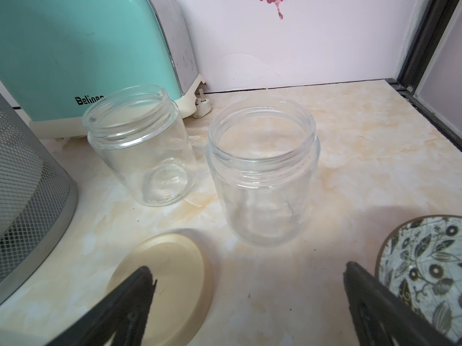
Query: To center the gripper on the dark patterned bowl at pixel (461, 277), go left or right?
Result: I'm going with right.
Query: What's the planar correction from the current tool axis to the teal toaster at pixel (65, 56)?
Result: The move is 25.1 cm to the left and 9.1 cm up.
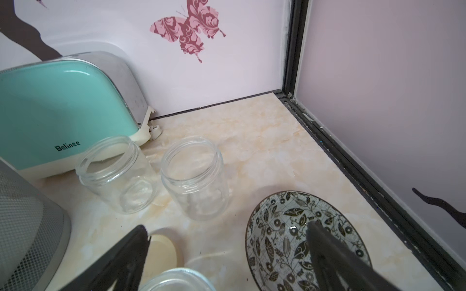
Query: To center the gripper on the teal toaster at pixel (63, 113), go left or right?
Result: I'm going with left.
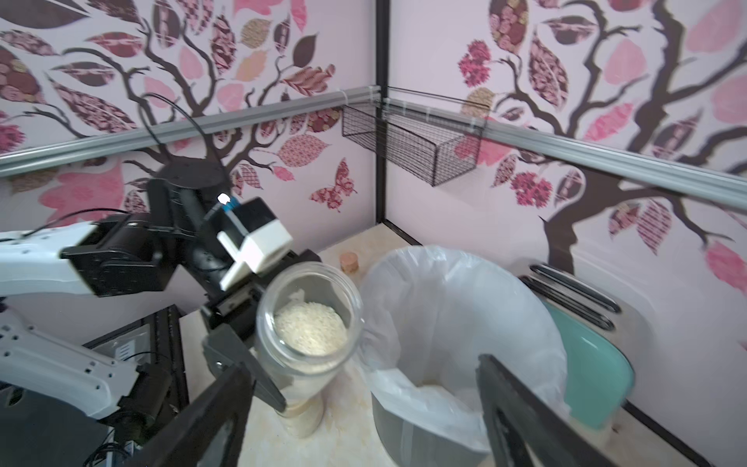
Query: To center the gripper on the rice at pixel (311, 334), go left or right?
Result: I'm going with left.
